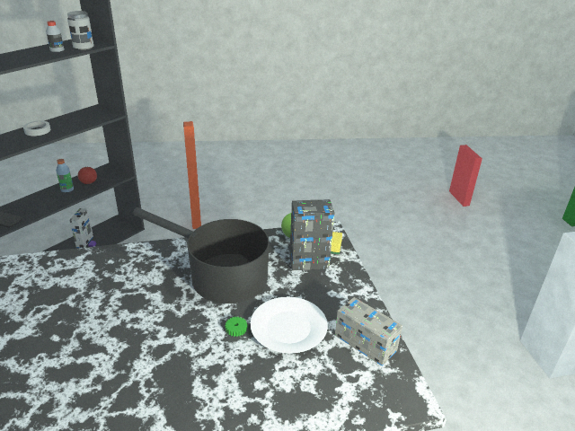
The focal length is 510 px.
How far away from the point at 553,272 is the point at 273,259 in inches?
43.73

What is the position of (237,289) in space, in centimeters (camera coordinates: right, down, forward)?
(-11.9, 17.6, 122.4)

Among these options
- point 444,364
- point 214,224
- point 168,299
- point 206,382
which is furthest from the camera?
point 444,364

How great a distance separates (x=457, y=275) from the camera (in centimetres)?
243.8

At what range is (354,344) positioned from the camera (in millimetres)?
1133

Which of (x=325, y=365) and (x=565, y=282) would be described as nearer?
(x=325, y=365)

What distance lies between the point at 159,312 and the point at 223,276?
0.178m

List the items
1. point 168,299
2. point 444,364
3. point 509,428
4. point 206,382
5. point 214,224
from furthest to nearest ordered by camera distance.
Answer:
point 444,364, point 509,428, point 214,224, point 168,299, point 206,382

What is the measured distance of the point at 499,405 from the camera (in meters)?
1.839

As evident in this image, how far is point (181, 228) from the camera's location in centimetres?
129.4

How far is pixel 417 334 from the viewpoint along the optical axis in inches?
83.19

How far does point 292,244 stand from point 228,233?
17.5 cm

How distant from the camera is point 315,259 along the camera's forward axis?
1343 millimetres

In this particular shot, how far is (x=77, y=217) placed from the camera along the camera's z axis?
7.968ft

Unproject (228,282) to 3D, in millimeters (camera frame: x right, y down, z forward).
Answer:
(-138, 157, 1206)

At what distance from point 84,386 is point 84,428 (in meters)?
0.098

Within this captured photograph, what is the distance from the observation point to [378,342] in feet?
3.529

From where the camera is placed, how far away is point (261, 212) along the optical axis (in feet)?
9.312

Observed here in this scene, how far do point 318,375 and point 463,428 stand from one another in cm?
95.2

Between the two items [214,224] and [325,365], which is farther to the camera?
[214,224]

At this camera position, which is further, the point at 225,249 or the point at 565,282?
the point at 565,282

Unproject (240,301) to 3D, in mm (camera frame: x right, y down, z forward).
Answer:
(-114, 208, 1249)

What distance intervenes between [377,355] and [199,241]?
531 millimetres
